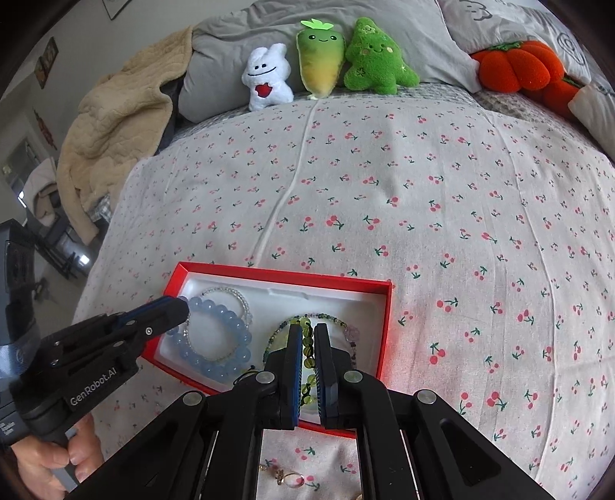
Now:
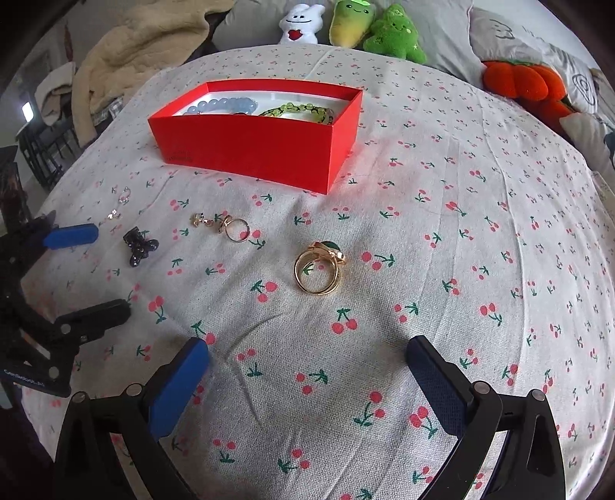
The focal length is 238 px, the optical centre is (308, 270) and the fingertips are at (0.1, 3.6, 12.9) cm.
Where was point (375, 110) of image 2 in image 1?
[401, 245]
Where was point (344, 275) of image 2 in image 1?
out of view
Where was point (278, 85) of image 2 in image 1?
[275, 275]
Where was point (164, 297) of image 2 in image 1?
out of view
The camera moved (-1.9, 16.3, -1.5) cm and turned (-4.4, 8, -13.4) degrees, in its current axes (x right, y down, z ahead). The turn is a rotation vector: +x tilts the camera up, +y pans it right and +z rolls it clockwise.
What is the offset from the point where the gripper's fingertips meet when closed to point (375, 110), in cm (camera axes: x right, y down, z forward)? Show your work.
Match in image 1: (401, 245)
Lens distortion: too large to triangulate
Depth by eye ≈ 21.9 cm
Right of the camera ≈ 7.6 cm
Down from the camera ≈ -18.4 cm
Offset = (right, down, depth) - fingertips = (7.6, -18.4, 21.9) - (0.1, 3.6, 12.9) = (7.5, -22.0, 9.0) cm
Would closing now pinch that exact spot? no
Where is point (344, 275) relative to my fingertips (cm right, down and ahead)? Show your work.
Match in image 1: out of view, so can't triangulate
Depth by eye ≈ 12.8 cm
Right of the camera = (x - centre x) * depth / focal length = (344 - 308) * 12.8 / 238 = 1.9 cm
Down from the camera = (y - centre y) * depth / focal length = (275 - 270) * 12.8 / 238 = 0.3 cm
Offset = (right, down, depth) - fingertips = (1.9, 0.3, 12.8) - (0.1, 3.6, 12.9) = (1.8, -3.3, -0.1) cm
Would closing now pinch that exact spot? no
